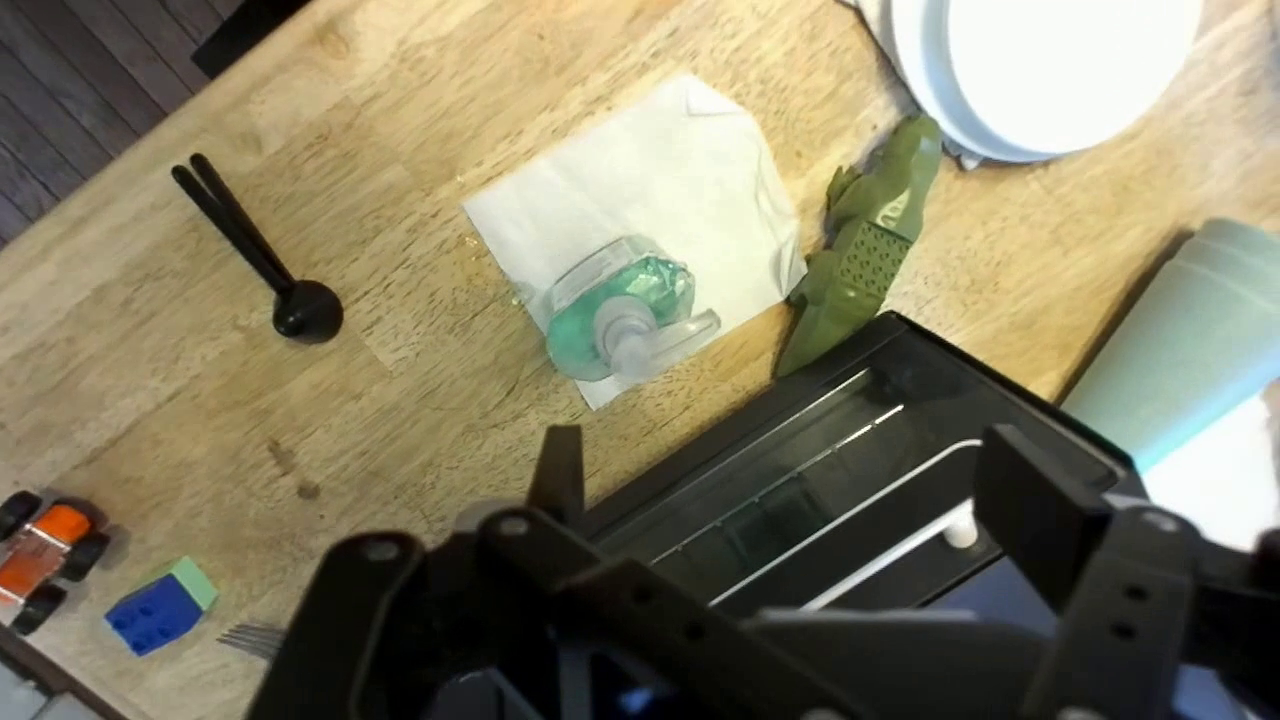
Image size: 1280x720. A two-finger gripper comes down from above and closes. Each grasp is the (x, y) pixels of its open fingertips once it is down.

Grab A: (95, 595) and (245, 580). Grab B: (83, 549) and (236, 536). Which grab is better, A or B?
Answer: A

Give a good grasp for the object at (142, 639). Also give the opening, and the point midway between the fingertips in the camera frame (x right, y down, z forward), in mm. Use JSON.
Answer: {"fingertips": [[147, 548], [204, 633]], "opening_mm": 63, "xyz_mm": [-281, 136, 441]}

